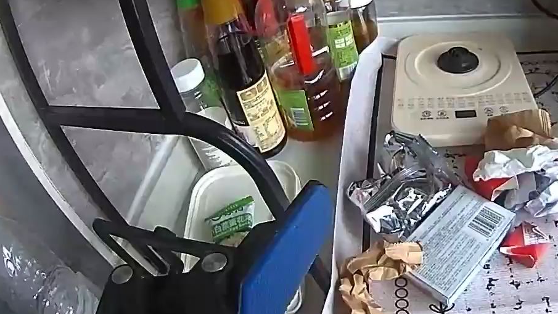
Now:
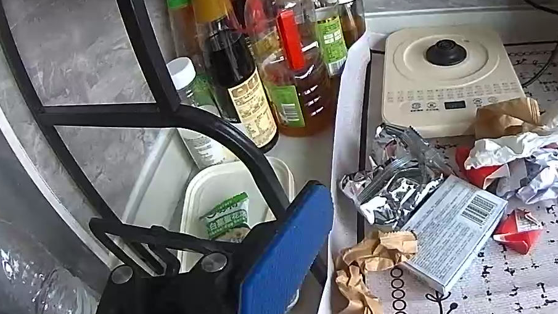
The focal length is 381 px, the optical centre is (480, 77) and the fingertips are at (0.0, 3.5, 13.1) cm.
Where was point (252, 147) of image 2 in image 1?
[255, 154]
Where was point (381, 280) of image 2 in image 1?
[385, 290]
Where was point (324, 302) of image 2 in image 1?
[326, 310]
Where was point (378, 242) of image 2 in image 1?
[383, 252]
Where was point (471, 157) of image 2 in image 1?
[480, 169]
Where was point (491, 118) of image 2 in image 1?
[502, 129]
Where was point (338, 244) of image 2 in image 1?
[343, 252]
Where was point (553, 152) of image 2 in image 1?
out of view
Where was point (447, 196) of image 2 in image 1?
[454, 207]
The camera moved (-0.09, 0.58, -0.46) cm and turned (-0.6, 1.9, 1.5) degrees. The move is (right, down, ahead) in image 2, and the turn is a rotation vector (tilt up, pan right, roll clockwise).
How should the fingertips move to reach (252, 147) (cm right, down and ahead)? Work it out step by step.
Same point in image 1: (255, 154)
Lens distortion: too large to triangulate
Depth ≈ 16.8 cm
Right of the camera ≈ -11.7 cm
Down from the camera ≈ 3.6 cm
Offset = (right, down, depth) − fingertips = (-11.7, 3.6, 16.8) − (0.0, 3.5, 13.1) = (-11.7, 0.1, 3.7) cm
Between the fingers? no
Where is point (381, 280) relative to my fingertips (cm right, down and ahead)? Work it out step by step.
Same point in image 1: (385, 290)
Lens distortion: too large to triangulate
Depth ≈ 28.2 cm
Right of the camera ≈ -8.4 cm
Down from the camera ≈ 17.3 cm
Offset = (right, down, depth) − fingertips = (-8.4, 17.3, 28.2) − (0.0, 3.5, 13.1) = (-8.4, 13.8, 15.1) cm
Between the fingers? no
